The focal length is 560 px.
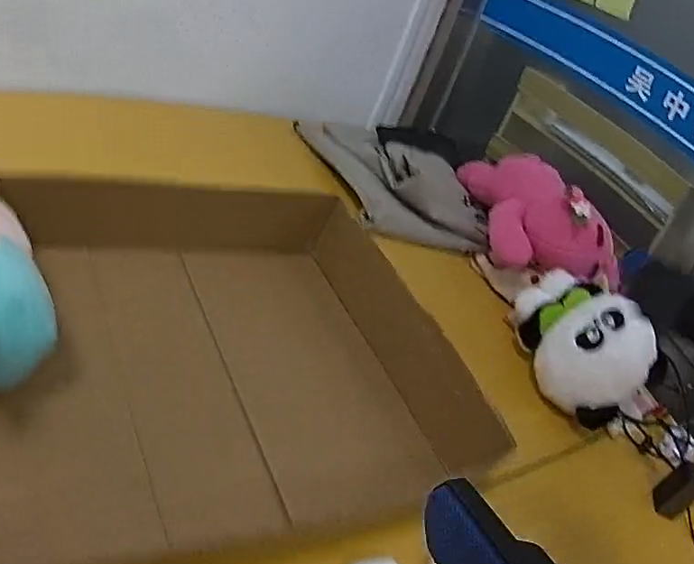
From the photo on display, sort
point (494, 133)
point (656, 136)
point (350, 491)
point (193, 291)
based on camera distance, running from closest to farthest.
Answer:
1. point (350, 491)
2. point (193, 291)
3. point (656, 136)
4. point (494, 133)

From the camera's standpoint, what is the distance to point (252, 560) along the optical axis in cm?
32.9

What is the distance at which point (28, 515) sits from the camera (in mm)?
274

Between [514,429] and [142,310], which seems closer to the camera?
[142,310]

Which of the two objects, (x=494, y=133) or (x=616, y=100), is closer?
(x=616, y=100)

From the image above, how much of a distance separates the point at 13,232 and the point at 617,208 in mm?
927

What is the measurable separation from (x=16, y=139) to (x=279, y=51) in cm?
52.7

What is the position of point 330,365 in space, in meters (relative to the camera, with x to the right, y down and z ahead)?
(-0.014, 0.078, 0.517)

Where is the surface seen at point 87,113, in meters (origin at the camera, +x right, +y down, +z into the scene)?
(-0.386, -0.269, 0.762)

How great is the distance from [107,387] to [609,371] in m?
0.527

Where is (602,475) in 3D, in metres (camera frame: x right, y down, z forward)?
(0.316, 0.214, 0.584)

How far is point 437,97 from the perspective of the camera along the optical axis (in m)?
1.193

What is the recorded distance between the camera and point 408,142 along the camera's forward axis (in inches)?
41.24

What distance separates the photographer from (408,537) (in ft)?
1.318

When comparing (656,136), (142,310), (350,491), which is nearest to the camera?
(350,491)

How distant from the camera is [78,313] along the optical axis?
42.3 cm

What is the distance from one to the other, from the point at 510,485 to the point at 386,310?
8.36 inches

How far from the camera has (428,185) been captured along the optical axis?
0.887 meters

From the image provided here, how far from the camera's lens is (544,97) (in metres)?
1.008

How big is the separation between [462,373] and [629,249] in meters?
0.603

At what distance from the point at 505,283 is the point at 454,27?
0.618 metres

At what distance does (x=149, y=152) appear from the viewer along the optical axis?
0.730 m

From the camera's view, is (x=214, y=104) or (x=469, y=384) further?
(x=214, y=104)
